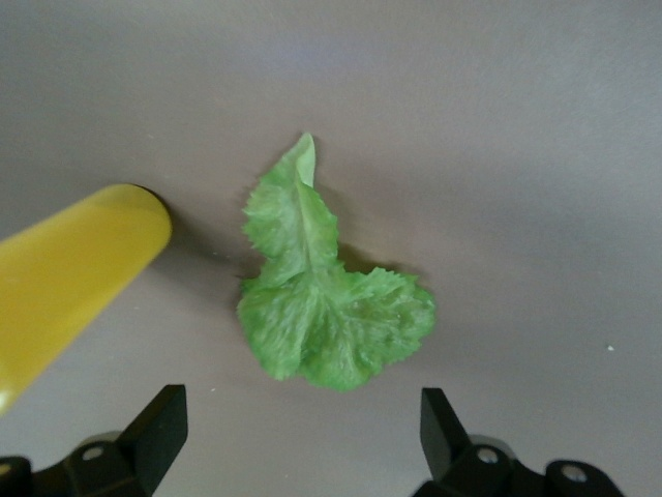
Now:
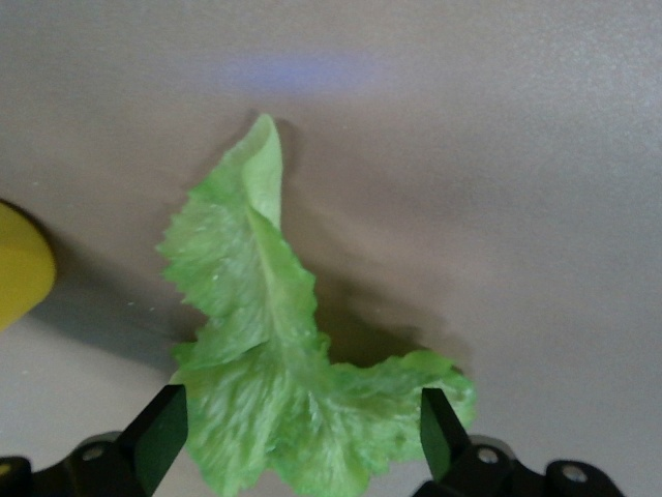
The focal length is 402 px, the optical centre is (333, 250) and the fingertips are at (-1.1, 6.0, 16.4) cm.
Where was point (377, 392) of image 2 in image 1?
[373, 305]
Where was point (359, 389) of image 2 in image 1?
[361, 301]
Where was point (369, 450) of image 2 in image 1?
[368, 354]
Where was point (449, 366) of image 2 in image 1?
[418, 285]
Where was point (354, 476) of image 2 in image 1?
[359, 369]
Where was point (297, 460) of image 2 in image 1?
[321, 359]
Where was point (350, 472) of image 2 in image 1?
[356, 366]
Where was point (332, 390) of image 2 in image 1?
[344, 302]
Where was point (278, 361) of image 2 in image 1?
[310, 286]
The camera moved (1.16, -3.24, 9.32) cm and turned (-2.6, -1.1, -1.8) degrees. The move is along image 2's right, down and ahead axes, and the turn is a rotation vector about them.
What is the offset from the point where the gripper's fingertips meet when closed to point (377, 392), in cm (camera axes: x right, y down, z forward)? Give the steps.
Match in image 1: (373, 305)
Lens distortion: small
With the camera's turn undone = (373, 305) rotated by (2.6, 1.1, 1.8) degrees = (379, 288)
Shift in y = 288 - 392 = -104 px
Pixels from centre = 288 - 250 = 38 px
Depth = (focal length · move down - pixels from centre · move ahead) / shift = (402 · (-3.24) - 38 · 9.32) / (-104) = (-1302.48 - 354.16) / (-104) = -1656.64 / (-104) = 15.9 cm
Right of the camera = (x - centre x) · depth / focal length = (377 - 333) · 15.9 / 402 = 1.7 cm
Down from the camera = (y - centre y) · depth / focal length = (392 - 250) · 15.9 / 402 = 5.6 cm
Offset = (right, down, depth) - fingertips = (1.7, 5.6, 15.9) - (-1.1, 6.0, 16.4) = (2.8, -0.4, -0.5) cm
Would closing now pinch that exact spot? maybe
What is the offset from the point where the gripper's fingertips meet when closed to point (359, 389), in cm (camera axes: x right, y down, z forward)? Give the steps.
Match in image 1: (361, 301)
Lens distortion: small
With the camera's turn undone = (361, 301) rotated by (2.6, 1.1, 1.8) degrees = (367, 284)
Shift in y = 284 - 389 = -105 px
Pixels from centre = 284 - 250 = 34 px
Depth = (focal length · move down - pixels from centre · move ahead) / shift = (402 · (-3.24) - 34 · 9.32) / (-105) = (-1302.48 - 316.88) / (-105) = -1619.36 / (-105) = 15.4 cm
Right of the camera = (x - centre x) · depth / focal length = (359 - 333) · 15.4 / 402 = 1.0 cm
Down from the camera = (y - centre y) · depth / focal length = (389 - 250) · 15.4 / 402 = 5.3 cm
Offset = (right, down, depth) - fingertips = (1.0, 5.3, 15.4) - (-1.1, 6.0, 16.4) = (2.1, -0.7, -1.0) cm
Would closing now pinch that exact spot? maybe
